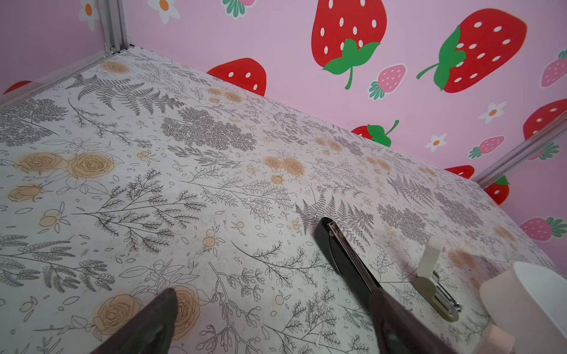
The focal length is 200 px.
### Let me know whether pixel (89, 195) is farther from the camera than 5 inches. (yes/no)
Yes

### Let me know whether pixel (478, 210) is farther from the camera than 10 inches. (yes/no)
Yes

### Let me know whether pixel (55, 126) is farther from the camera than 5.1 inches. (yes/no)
Yes

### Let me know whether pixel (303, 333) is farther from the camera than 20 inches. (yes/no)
No

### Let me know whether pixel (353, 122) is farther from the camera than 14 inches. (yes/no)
Yes

